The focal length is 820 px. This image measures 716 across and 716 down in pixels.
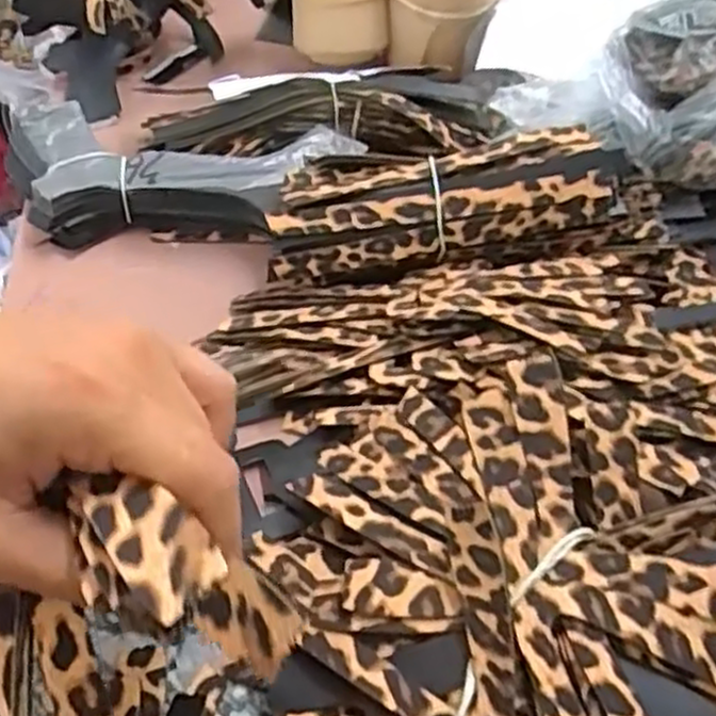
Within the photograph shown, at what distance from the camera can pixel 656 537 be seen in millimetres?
314

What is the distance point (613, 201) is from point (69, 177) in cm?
30.4

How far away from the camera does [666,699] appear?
0.297 m

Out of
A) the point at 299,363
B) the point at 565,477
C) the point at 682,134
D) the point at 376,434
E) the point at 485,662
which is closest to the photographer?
the point at 485,662

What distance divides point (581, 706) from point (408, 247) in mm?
229

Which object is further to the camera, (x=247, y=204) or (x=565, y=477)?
(x=247, y=204)

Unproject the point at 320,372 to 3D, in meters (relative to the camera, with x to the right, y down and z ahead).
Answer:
(-0.019, 0.007, 0.405)

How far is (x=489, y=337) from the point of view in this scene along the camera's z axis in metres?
0.396

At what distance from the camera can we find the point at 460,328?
399 millimetres

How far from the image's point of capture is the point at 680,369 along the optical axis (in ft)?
1.318

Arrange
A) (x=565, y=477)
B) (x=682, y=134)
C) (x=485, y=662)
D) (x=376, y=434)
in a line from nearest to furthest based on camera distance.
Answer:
(x=485, y=662)
(x=565, y=477)
(x=376, y=434)
(x=682, y=134)

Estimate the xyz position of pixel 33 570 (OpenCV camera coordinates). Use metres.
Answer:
(-0.081, 0.053, 0.202)

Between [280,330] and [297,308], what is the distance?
0.017 metres

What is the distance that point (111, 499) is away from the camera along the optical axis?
0.195m

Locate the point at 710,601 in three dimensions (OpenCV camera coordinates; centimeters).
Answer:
(12.2, 8.4, 29.8)

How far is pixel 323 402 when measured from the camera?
401 mm

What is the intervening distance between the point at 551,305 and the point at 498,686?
182 mm

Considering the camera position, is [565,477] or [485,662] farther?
[565,477]

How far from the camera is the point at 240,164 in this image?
462 mm

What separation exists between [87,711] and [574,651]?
167mm

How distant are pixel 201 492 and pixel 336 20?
455 millimetres

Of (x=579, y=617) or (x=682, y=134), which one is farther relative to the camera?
(x=682, y=134)

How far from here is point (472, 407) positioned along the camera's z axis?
1.135 ft
